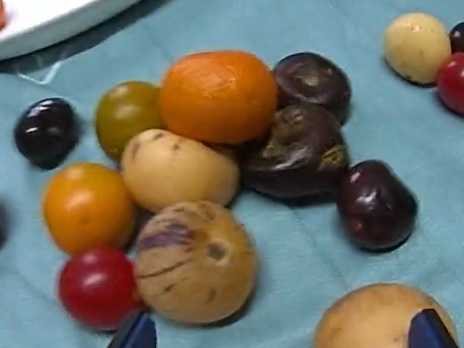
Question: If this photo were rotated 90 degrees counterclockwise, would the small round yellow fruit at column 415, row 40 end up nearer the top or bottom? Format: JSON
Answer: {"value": "top"}

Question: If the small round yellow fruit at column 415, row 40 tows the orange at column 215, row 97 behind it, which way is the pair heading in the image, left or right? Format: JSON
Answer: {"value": "right"}

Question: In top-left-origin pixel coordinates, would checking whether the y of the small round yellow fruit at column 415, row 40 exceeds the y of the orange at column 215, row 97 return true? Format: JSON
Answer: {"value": "no"}

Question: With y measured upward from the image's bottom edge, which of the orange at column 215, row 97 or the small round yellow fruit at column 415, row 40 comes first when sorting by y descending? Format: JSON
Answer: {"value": "the small round yellow fruit"}

